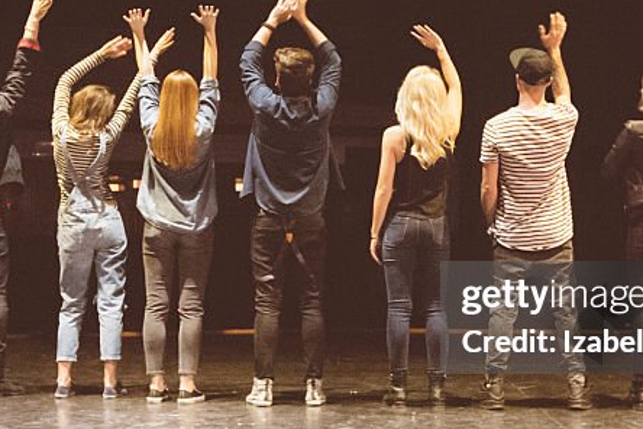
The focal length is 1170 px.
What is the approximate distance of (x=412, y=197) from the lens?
18.8 feet

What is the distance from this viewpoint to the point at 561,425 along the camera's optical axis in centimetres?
538

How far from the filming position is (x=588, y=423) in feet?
17.8

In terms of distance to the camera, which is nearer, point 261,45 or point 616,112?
point 261,45

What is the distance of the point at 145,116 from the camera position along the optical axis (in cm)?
570

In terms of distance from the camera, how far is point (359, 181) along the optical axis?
1207 cm

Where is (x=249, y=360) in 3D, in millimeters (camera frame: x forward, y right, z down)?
(7673, -469, 945)

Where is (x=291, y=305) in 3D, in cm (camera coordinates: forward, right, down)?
(1114, -28, 85)

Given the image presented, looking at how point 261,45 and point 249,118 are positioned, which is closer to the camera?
point 261,45

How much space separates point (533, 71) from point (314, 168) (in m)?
1.16

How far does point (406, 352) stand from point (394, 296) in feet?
0.97

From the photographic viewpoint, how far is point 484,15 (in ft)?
32.6

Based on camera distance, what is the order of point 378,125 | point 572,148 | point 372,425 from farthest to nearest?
point 378,125
point 572,148
point 372,425

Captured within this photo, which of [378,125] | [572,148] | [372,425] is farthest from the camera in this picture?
[378,125]

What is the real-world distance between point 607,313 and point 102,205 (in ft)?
9.72

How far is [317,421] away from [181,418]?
632 mm

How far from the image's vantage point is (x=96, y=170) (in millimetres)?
5785

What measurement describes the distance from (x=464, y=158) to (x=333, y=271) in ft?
5.57

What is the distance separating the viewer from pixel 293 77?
222 inches

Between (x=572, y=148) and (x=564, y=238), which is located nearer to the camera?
(x=564, y=238)

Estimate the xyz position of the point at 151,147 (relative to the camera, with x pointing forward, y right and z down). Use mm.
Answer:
(5735, -839, -332)

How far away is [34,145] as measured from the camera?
39.0 feet

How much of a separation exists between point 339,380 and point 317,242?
1275 millimetres
